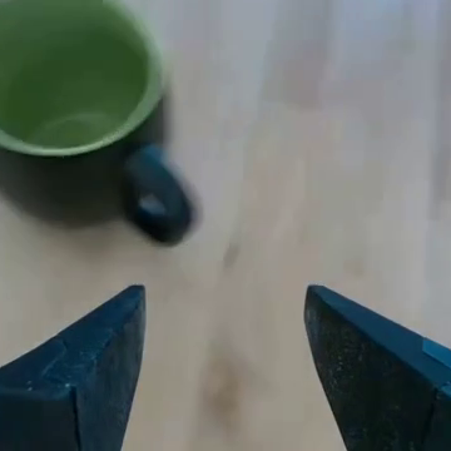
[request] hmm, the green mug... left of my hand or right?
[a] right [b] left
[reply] [b]
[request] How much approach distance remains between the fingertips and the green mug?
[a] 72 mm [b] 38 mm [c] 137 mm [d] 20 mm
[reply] [c]
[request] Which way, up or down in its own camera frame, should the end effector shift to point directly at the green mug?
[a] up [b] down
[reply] [a]
